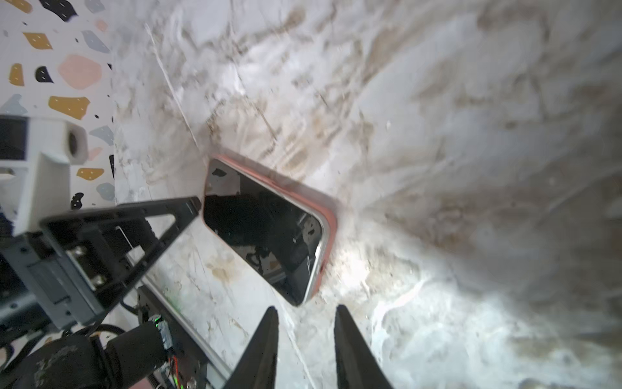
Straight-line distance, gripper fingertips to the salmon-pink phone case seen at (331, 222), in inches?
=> 2.7
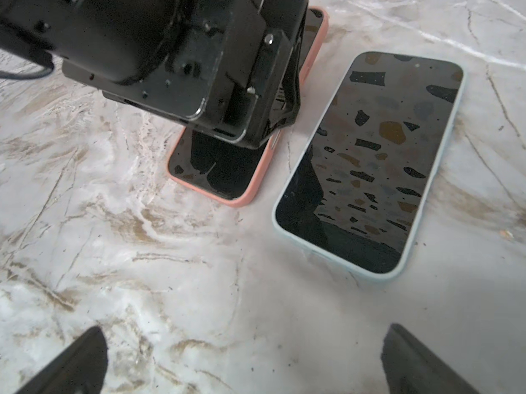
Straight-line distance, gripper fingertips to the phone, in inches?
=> 4.6
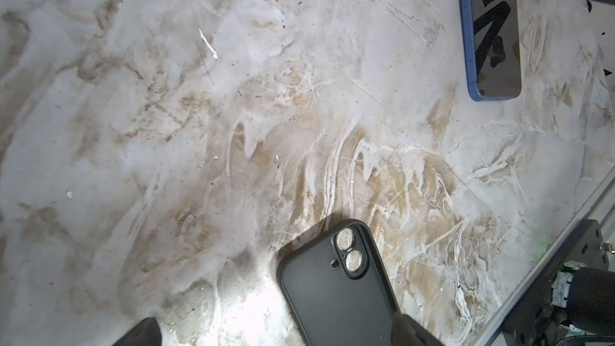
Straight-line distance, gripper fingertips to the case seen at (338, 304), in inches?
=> 3.7
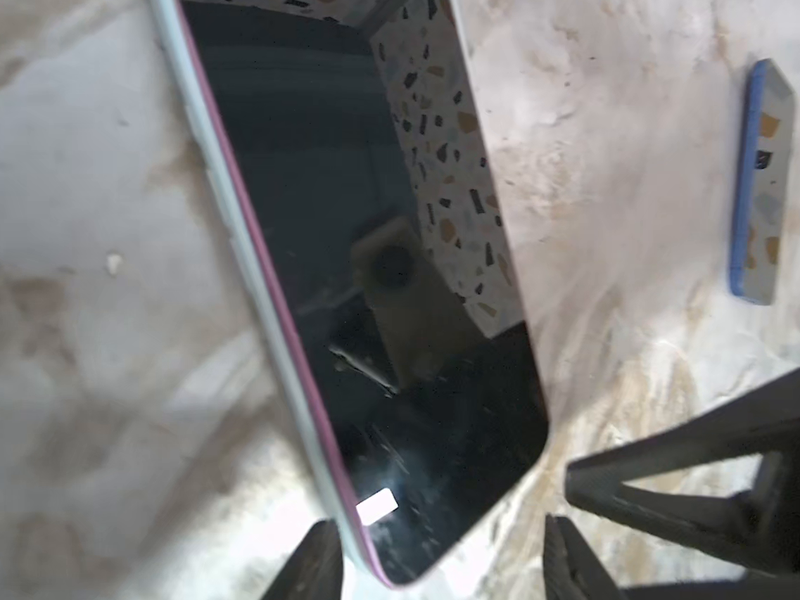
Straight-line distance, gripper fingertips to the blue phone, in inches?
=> 12.7
